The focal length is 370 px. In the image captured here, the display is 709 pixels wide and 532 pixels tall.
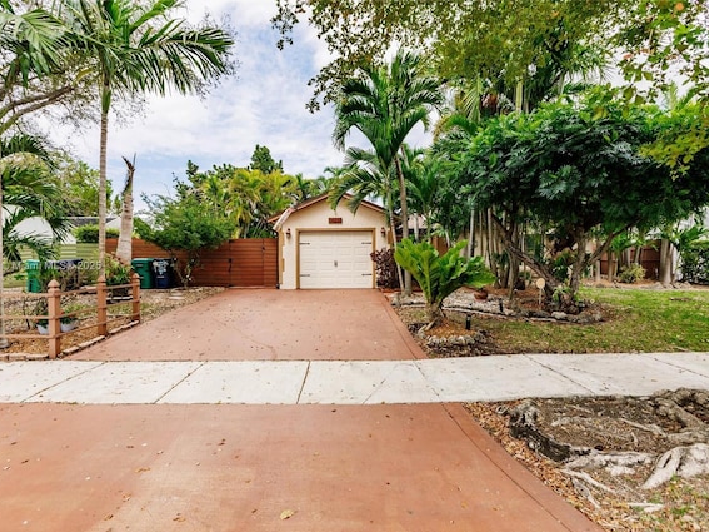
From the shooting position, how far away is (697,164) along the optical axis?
232 inches

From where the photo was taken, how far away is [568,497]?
7.78ft

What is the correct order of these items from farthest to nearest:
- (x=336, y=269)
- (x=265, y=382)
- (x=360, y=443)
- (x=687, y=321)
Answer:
(x=336, y=269) > (x=687, y=321) > (x=265, y=382) > (x=360, y=443)

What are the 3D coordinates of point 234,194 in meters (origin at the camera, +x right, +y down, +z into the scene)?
(-7.05, -4.16, 21.23)

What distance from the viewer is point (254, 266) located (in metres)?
13.7

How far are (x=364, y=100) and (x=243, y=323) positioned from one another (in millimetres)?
5647

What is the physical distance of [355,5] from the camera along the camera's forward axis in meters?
3.67

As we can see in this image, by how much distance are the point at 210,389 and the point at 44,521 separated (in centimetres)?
201

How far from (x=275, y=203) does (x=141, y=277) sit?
1150 cm

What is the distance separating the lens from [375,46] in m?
4.04

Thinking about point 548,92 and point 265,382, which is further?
point 548,92

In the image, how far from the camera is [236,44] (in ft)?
24.1

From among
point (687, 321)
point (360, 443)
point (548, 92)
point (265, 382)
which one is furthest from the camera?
point (548, 92)

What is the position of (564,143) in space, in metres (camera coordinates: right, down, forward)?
(3.45, -2.02, 6.20)

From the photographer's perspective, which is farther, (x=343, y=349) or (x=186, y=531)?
(x=343, y=349)

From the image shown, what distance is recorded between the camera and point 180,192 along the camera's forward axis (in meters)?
17.0

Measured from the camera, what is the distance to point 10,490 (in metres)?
2.34

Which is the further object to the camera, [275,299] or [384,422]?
[275,299]

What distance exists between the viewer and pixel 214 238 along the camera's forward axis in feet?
40.1

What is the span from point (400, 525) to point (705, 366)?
5.03 meters

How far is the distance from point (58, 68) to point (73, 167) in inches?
116

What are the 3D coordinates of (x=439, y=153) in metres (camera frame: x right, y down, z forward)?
(2.24, -2.99, 9.88)

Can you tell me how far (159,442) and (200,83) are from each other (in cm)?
703
